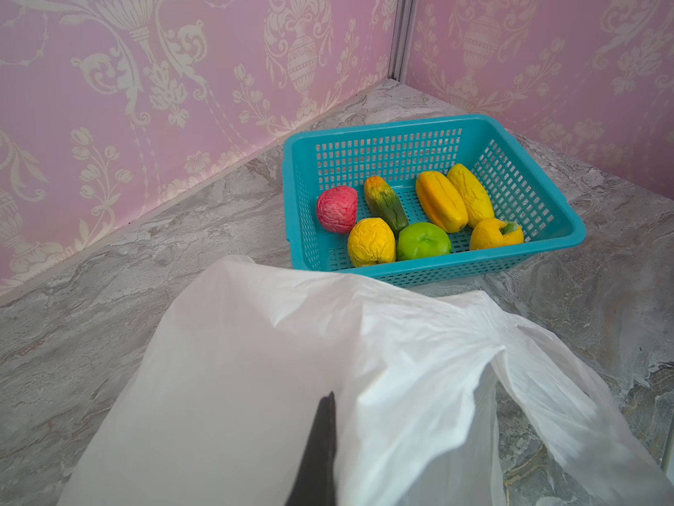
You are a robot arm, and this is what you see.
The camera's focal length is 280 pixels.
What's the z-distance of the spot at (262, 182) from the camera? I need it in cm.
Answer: about 54.4 centimetres
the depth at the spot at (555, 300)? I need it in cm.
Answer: about 40.3 centimetres
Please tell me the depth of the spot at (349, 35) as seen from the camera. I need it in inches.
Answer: about 24.9 inches
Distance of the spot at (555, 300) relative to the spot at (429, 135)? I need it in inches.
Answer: about 11.8 inches
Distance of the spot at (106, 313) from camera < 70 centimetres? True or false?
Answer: true
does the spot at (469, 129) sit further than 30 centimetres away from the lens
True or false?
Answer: true
